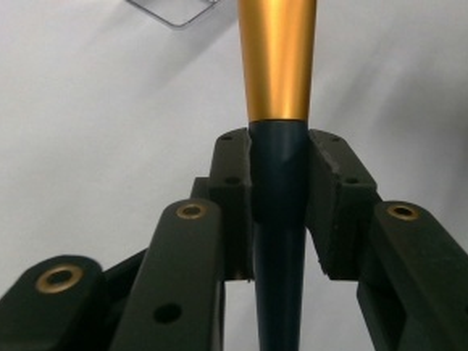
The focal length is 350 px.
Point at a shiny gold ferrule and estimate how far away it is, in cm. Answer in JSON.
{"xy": [276, 20], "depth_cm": 8.3}
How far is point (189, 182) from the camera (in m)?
0.202
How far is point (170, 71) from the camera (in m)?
0.241
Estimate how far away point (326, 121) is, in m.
0.240
